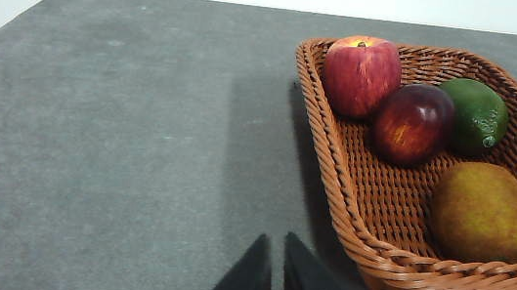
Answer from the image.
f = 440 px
**Question:** Determine the physical width of the dark red fruit near (412,121). Answer in centimetres. Just the number.
**Answer:** 5.6

**Question:** Report the depth value at the red apple. Answer in centimetres. Just the number.
**Answer:** 36.7

**Question:** Is the dark red fruit near (412,121) farther from the camera than the yellowish fruit, or is it the other way around?
**Answer:** dark red fruit

**Question:** So how far is the green fruit near (476,113) from the red apple near (361,73)? Answer in centimetres. Just the number.
**Answer:** 9.5

